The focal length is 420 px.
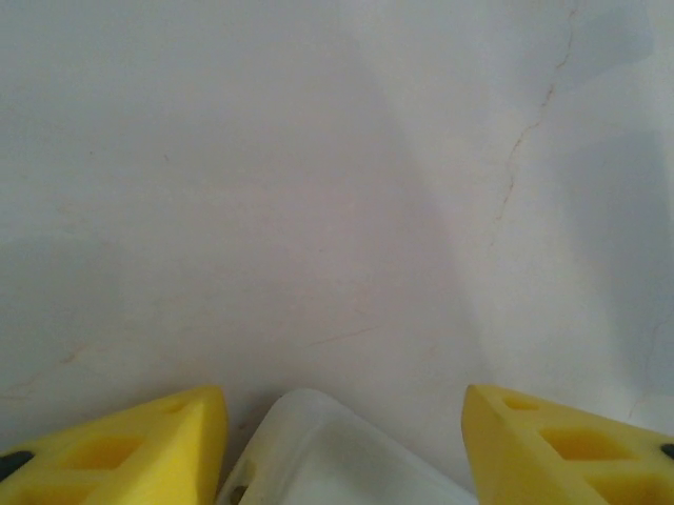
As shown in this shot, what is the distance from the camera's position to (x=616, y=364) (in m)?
0.221

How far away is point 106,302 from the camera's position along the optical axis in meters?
0.088

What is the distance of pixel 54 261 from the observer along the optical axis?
0.083 m

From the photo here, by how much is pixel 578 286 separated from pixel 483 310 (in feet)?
0.252

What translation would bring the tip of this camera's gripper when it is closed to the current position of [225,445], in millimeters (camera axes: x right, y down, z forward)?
(-27, 9, 0)

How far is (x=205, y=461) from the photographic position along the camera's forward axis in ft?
0.268

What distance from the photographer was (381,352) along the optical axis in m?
0.130

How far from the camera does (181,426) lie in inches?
2.84

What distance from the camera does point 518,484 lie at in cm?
6.7

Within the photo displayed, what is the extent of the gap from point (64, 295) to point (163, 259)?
0.021 metres

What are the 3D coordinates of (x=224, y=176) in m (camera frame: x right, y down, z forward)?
(-0.029, -0.019, 0.105)

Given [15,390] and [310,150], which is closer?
[15,390]

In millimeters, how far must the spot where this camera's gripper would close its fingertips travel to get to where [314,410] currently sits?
16

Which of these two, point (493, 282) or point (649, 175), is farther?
point (649, 175)

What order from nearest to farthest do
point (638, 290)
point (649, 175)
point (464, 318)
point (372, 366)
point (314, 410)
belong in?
1. point (314, 410)
2. point (372, 366)
3. point (464, 318)
4. point (638, 290)
5. point (649, 175)

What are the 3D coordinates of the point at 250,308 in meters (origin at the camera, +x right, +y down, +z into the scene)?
(-0.022, 0.015, 0.106)

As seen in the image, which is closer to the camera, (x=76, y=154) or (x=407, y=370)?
(x=76, y=154)

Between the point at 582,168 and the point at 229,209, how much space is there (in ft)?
0.637

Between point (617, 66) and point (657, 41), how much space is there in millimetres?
80

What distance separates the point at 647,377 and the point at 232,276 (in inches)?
10.24

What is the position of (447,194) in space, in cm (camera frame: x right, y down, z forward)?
(4.0, -2.1, 15.2)

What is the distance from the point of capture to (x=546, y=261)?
188 millimetres

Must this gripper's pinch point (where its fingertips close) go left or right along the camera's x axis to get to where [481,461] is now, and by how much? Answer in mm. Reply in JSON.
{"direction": "right", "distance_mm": 28}

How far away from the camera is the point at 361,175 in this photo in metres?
0.130

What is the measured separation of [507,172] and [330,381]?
11.8cm

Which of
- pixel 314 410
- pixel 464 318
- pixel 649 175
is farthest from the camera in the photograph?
pixel 649 175

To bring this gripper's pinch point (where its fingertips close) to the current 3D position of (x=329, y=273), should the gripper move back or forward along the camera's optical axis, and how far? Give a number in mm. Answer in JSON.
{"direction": "forward", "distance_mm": 27}
